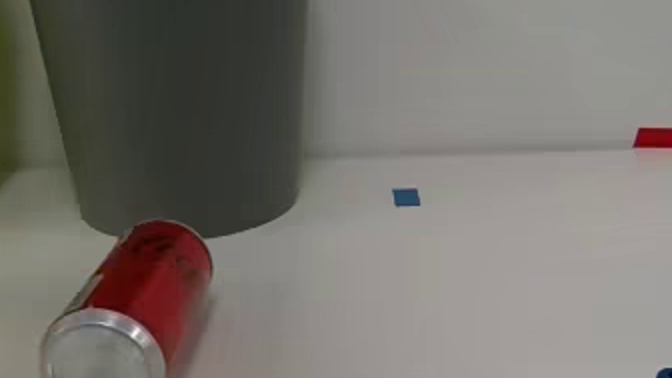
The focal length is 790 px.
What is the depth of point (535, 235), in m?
0.520
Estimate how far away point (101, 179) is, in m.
0.511
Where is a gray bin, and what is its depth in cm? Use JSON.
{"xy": [173, 45], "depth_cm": 46.5}
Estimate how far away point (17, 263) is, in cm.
48.5
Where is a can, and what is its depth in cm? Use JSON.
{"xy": [119, 339], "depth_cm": 31.3}
